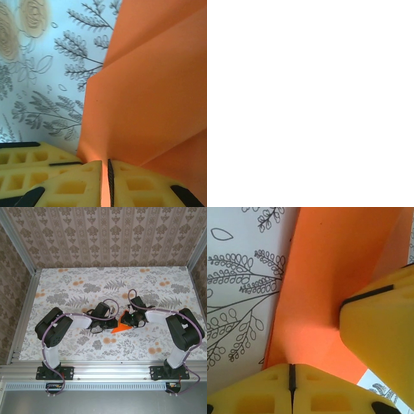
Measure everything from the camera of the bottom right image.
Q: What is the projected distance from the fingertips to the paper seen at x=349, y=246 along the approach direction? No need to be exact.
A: roughly 30 mm
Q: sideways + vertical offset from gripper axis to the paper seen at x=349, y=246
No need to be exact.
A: right by 24 mm / up by 41 mm
